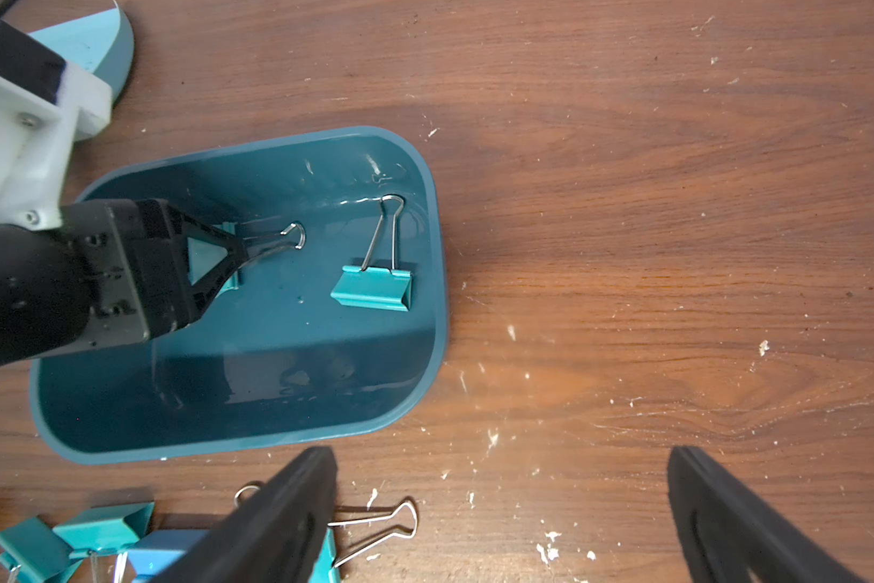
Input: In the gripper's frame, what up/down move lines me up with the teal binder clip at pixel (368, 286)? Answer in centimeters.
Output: 4.2 centimetres down
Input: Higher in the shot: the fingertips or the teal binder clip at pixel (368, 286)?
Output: The teal binder clip at pixel (368, 286)
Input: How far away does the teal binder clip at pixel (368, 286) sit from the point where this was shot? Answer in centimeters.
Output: About 25.7 centimetres
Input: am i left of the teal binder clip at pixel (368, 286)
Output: No
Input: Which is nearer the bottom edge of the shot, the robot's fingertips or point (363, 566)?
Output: Point (363, 566)
